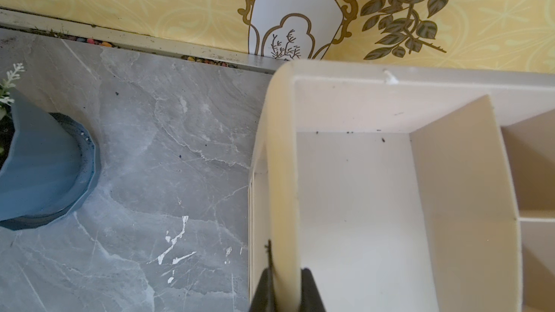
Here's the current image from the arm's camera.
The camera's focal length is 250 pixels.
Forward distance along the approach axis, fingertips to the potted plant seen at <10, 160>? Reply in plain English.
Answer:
The forward offset of the potted plant seen at <10, 160> from the gripper's fingertips along the gripper's pointing direction is 4.5 in.
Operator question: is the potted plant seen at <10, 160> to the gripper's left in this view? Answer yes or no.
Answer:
yes
